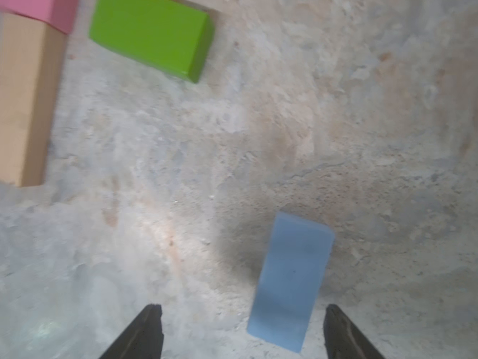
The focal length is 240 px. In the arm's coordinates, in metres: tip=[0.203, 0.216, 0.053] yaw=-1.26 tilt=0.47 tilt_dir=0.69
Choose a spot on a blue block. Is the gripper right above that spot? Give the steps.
Blue block: at (291, 280)
Where the gripper would land: (255, 269)
Offset right in the picture ≈ 0.020 m
Offset up in the picture ≈ 0.004 m
Picture right, in the arm's axes = (cos(yaw), sin(yaw)) = (cos(-1.26), sin(-1.26)) = (0.306, -0.952)
Picture up, in the arm's axes = (-sin(yaw), cos(yaw)) = (0.952, 0.306)
Move = offset right · picture right + offset up · picture up = 0.020 · (0.306, -0.952) + 0.004 · (0.952, 0.306) = (0.010, -0.018) m
Target = tip + move = (0.203, 0.216) + (0.010, -0.018) = (0.213, 0.198) m
Distance to move = √(0.010² + (-0.018)²) = 0.021 m
Lined up (within 0.02 m)? 0.021 ≥ 0.02, so no
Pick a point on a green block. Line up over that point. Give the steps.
Green block: at (148, 28)
Where the gripper would land: (255, 269)
Offset right in the picture ≈ -0.055 m
Offset up in the picture ≈ 0.121 m
Picture right, in the arm's axes = (cos(yaw), sin(yaw)) = (cos(-1.26), sin(-1.26)) = (0.306, -0.952)
Picture up, in the arm's axes = (-sin(yaw), cos(yaw)) = (0.952, 0.306)
Move = offset right · picture right + offset up · picture up = -0.055 · (0.306, -0.952) + 0.121 · (0.952, 0.306) = (0.098, 0.089) m
Target = tip + move = (0.203, 0.216) + (0.098, 0.089) = (0.301, 0.305) m
Distance to move = √(0.098² + 0.089²) = 0.132 m
Lined up before moving (within 0.02 m)? 0.132 ≥ 0.02, so no
